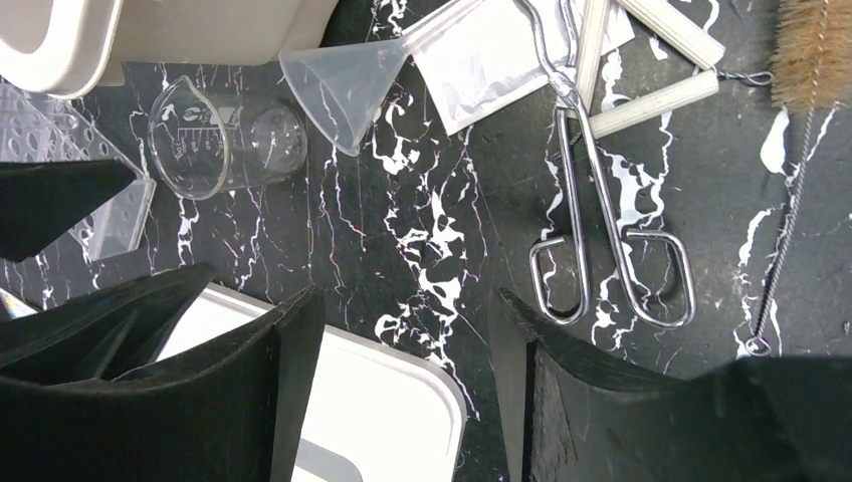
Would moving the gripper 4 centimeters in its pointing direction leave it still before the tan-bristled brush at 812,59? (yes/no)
Yes.
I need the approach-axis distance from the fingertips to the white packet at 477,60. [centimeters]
Around 12.7 centimeters to go.
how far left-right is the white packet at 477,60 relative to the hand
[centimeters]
From here, 3.5 centimeters right.
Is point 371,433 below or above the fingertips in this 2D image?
Point 371,433 appears below the fingertips in the 2D image.
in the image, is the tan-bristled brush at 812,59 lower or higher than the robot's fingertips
In the image, the tan-bristled brush at 812,59 appears higher than the robot's fingertips.
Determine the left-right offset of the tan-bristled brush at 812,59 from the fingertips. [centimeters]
I'd say 15.0 centimeters right.
